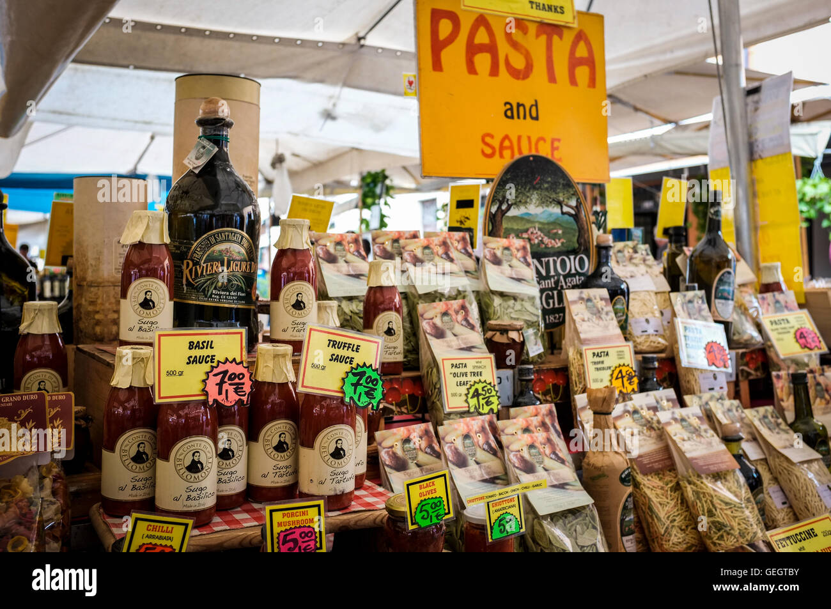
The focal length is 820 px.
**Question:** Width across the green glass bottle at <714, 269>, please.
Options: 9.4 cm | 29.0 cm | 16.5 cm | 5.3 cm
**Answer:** 9.4 cm

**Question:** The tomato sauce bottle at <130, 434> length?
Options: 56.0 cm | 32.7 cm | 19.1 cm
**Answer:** 19.1 cm

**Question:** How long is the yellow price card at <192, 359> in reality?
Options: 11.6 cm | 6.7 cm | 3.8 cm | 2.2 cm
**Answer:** 11.6 cm

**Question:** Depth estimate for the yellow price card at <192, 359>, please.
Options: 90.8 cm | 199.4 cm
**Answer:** 90.8 cm

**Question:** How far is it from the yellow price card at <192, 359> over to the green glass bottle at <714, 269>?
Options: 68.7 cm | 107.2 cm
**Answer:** 107.2 cm

